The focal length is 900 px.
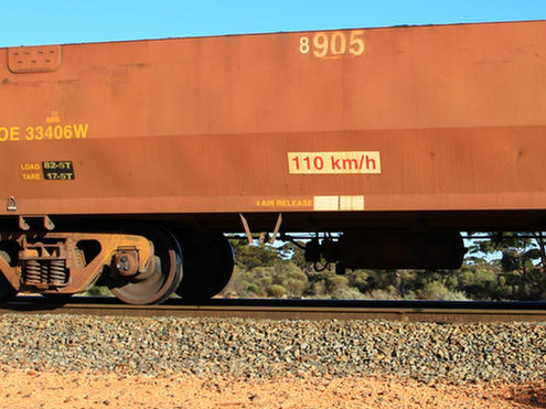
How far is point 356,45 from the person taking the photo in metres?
10.2

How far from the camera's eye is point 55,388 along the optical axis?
8.12m

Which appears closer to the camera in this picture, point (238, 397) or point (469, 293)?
point (238, 397)

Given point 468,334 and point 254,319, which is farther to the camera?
point 254,319

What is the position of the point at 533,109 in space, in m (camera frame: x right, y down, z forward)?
(2.80, -1.02, 9.52)

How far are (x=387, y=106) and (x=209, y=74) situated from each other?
218 centimetres

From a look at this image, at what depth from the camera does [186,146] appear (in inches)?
425

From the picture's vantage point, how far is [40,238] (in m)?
11.7

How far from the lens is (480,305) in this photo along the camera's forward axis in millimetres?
10851

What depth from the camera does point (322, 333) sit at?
30.3ft

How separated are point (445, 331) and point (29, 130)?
5.78m

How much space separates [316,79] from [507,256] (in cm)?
712

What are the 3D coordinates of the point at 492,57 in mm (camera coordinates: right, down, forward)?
(2384, -1600, 9661)

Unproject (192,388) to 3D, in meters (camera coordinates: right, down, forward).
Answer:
(-0.68, 1.58, 7.88)

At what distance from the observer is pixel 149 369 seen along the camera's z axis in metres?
8.57

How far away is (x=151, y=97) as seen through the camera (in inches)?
432

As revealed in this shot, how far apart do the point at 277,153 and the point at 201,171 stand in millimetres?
979

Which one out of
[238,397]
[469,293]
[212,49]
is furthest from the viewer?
[469,293]

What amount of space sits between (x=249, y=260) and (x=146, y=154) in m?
13.9

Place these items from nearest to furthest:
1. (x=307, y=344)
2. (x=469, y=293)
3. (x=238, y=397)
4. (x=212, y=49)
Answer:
(x=238, y=397) → (x=307, y=344) → (x=212, y=49) → (x=469, y=293)

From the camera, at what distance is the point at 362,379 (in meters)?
7.87

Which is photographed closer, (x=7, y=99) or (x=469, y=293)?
(x=7, y=99)

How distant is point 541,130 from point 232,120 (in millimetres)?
3521
